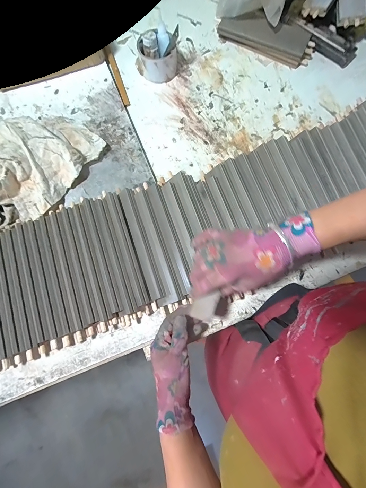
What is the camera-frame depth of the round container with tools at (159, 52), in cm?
49.9
